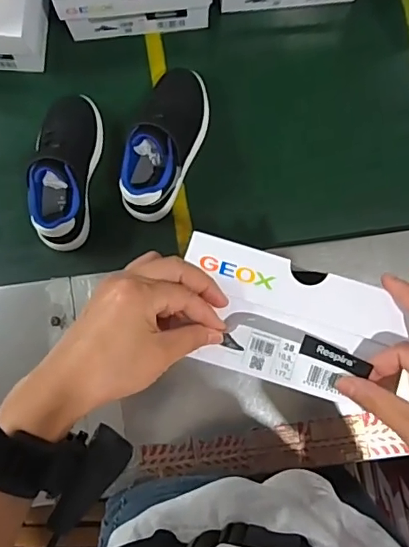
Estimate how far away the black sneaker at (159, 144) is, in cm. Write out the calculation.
Edge pixels: (195, 71), (129, 214)
Actual span parallel to the image plane ≈ 19.1 cm
Span in the image = √((195 - 129)² + (214 - 71)²) = 157 px
Focal length ≈ 510 px
Depth = focal length × actual span / span in the image = 510 × 19.1 / 157 = 62.0 cm
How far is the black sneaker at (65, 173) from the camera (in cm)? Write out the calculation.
Edge pixels: (75, 95), (50, 249)
Actual span parallel to the image plane ≈ 19.0 cm
Span in the image = √((75 - 50)² + (249 - 95)²) = 156 px
Depth = focal length × actual span / span in the image = 510 × 19.0 / 156 = 62.1 cm
